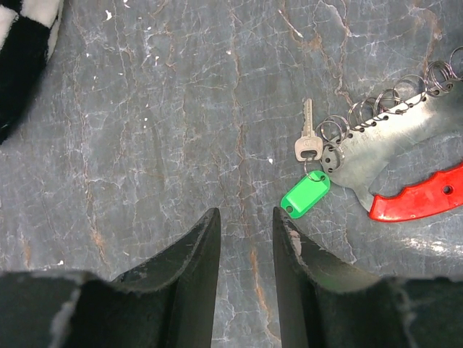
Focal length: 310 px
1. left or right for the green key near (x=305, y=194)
Right.
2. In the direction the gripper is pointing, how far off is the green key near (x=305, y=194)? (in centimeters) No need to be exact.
7 centimeters.
